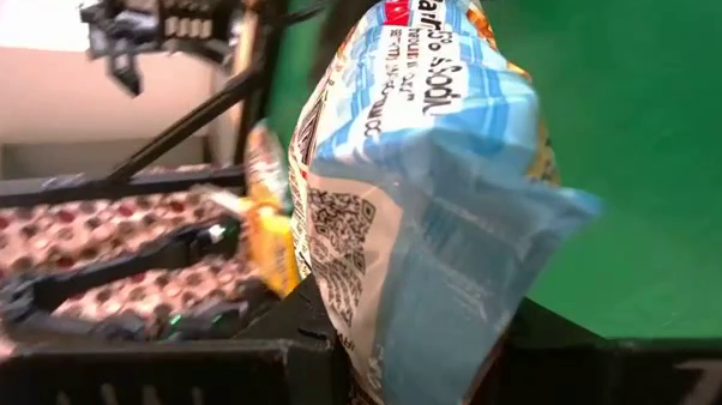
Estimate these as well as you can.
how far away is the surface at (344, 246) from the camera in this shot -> About 2.5 inches
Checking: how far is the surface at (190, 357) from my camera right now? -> About 1.4 inches
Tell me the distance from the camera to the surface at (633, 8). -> About 6.9 inches
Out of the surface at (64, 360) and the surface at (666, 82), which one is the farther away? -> The surface at (666, 82)
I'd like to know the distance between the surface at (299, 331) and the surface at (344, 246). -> About 0.6 inches
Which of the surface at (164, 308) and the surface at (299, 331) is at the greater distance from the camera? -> The surface at (164, 308)
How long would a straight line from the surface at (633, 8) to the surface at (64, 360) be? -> About 9.1 inches
